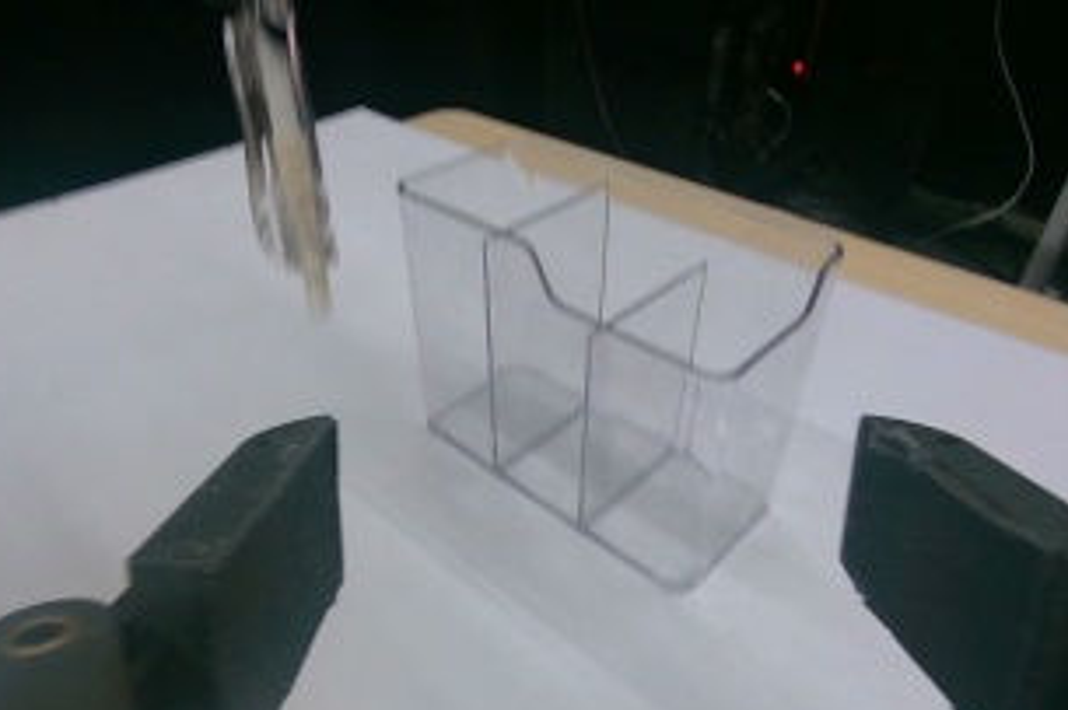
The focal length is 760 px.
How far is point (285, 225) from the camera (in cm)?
16.0
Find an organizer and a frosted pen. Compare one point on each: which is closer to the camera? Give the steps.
Organizer: at (614, 351), depth ≈ 20.5 cm
Frosted pen: at (285, 183), depth ≈ 15.6 cm
Comparison: 15.6 < 20.5
Closer to the camera: frosted pen
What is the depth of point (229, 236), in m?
0.44
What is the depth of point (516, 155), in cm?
27.3
